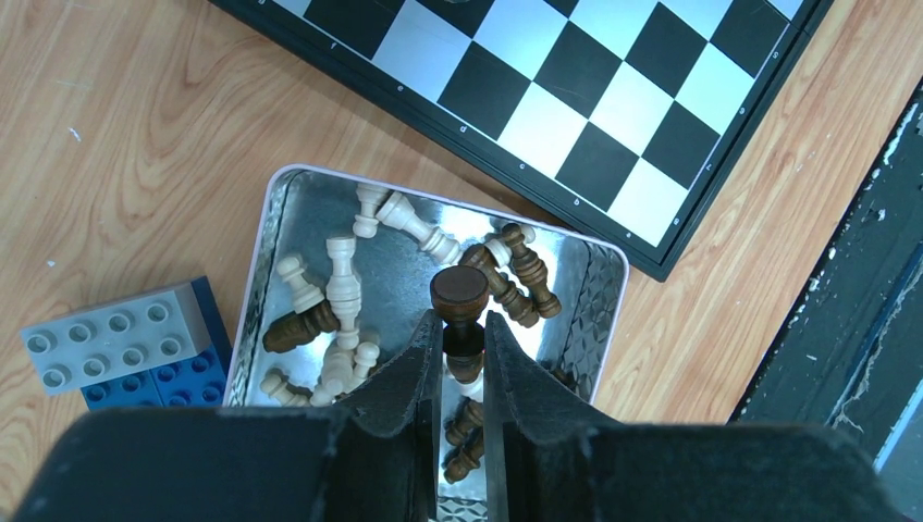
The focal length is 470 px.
Measure longest side of the dark turned-wood pawn seen at <296, 328>. Measure in millimeters.
Roughly 37 millimeters.
How far into the scene is the dark turned-wood pawn seen at <296, 328>, counting from the camera (millimeters)?
Roughly 235 millimeters.
Would you say the dark turned-wood pawn seen at <296, 328> is wider than 30 millimeters?
No.
Work out how far the glossy checked board is from the camera's viewpoint. Measure in millimeters.
Roughly 243 millimeters.
